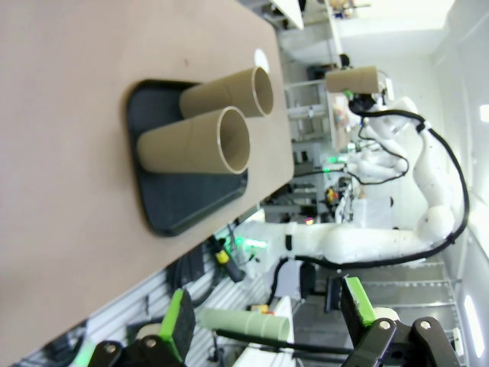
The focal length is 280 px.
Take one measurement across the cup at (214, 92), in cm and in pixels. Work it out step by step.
Actual size ≈ 16.5 cm
Endpoints: (181, 93), (272, 91)
Size in the image = √((272 − 181)² + (93 − 91)²) = 91 px
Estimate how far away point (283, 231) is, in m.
0.936
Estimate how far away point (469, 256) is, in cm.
286.9
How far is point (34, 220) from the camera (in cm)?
25.7
